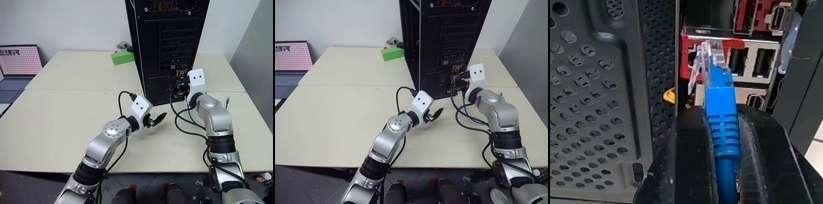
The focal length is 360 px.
Could you work out the distance between the point at x=622, y=37 and the red-framed port at pixel x=691, y=49 (inches)?
1.0 inches

Is distance camera to the red-framed port at pixel x=691, y=49 smaller than 3 inches? (yes/no)
no

Compute the depth of the point at x=687, y=188 in camera coordinates. [inches]
2.5 inches

is the point at x=790, y=85 closer than 7.2 inches to the camera
(yes/no)
yes

Give the depth of the point at x=615, y=58 relative to the camera. [inches]
5.1 inches

Is the point at x=642, y=162 farther from the camera than the point at x=718, y=44? (yes/no)
yes

From where this photo was taken, how far away is the point at x=622, y=37 (inches)?
4.9 inches

